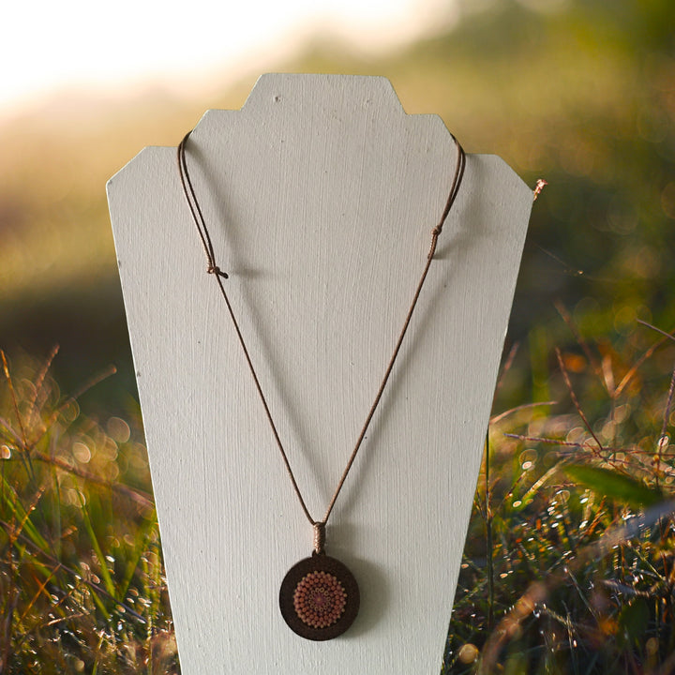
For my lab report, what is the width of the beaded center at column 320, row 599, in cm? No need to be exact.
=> It measures about 3 cm.
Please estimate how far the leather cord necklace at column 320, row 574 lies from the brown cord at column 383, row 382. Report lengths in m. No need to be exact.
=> Around 0.10 m, point to point.
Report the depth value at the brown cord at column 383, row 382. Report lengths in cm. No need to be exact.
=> Estimated at 54 cm.
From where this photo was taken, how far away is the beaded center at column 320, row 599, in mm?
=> Maybe 543 mm.
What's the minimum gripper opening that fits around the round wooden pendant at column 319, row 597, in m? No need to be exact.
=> I'd estimate 0.04 m.
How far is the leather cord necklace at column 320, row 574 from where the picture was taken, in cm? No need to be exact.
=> That's 54 cm.
